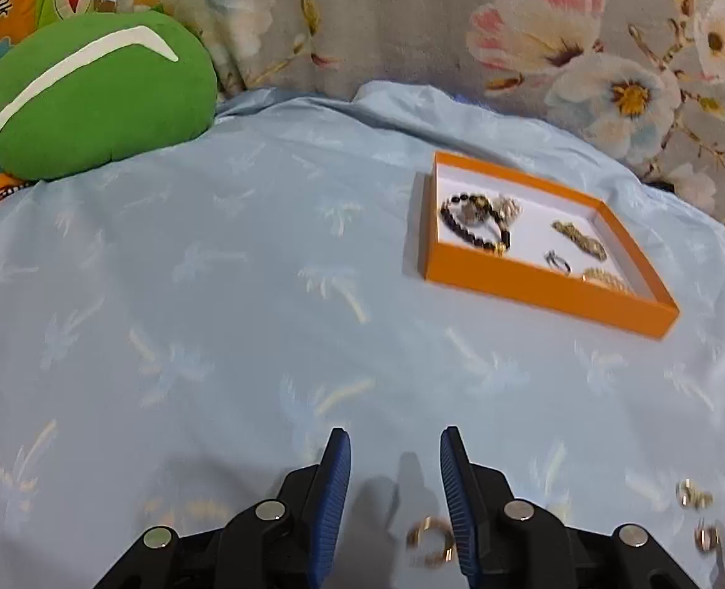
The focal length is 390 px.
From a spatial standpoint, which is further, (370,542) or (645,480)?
(645,480)

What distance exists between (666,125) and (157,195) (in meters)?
0.69

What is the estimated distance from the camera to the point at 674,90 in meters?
0.38

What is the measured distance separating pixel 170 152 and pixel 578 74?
1.775 feet

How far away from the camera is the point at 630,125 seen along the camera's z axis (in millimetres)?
448

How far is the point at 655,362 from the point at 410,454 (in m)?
0.21

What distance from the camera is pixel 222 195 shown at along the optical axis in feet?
1.01

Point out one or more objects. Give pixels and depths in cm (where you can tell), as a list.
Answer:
- shallow orange cardboard tray [544, 298]: 24.0 cm
- smooth pale-blue bedsheet [206, 320]: 19.5 cm
- plump green cushion [94, 95]

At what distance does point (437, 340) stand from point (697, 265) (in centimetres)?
42.2

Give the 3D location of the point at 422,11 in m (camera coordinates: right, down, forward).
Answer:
(0.069, -0.386, 0.411)

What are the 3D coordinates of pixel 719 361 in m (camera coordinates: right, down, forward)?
(0.318, 0.049, 0.229)

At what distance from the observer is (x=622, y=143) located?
18.82 inches

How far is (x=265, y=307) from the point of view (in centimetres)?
20.9

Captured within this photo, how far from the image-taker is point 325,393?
0.17m

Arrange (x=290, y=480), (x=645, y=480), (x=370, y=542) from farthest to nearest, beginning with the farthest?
(x=645, y=480) → (x=370, y=542) → (x=290, y=480)

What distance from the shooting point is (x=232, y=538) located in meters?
0.06

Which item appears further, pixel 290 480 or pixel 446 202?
pixel 446 202

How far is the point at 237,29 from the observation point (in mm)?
443
